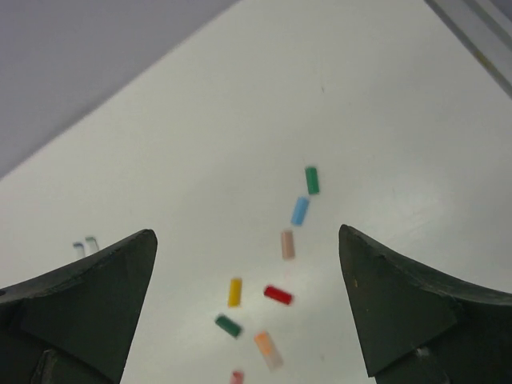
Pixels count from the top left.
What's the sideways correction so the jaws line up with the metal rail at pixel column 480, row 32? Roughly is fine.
Right: 24 cm
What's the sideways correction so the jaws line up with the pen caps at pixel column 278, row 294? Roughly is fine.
Right: 3 cm
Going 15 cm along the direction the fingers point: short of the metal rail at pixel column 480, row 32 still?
Yes
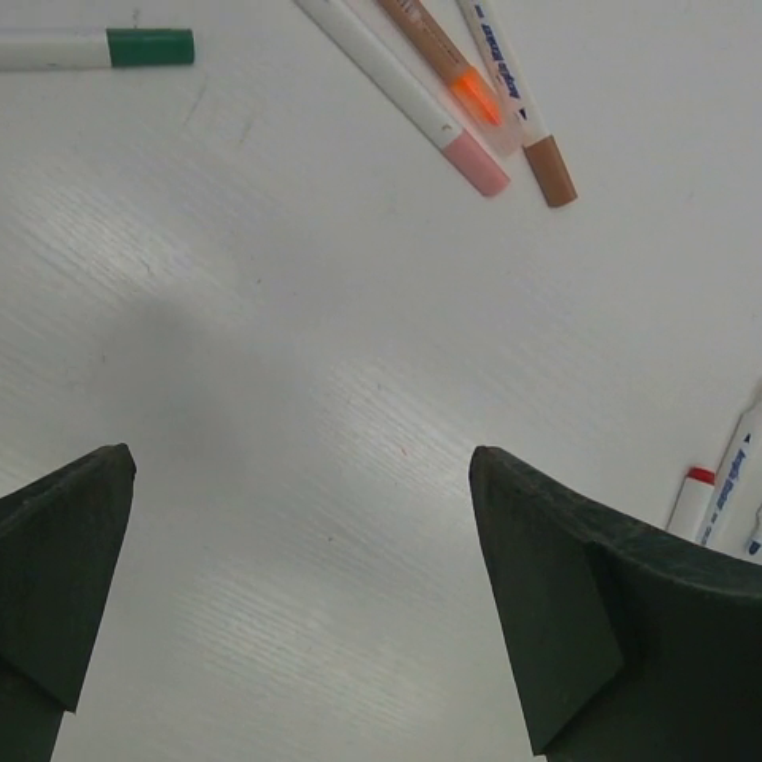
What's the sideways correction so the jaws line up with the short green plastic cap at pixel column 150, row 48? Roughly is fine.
Left: 6 cm
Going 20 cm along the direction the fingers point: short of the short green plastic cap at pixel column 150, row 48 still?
No
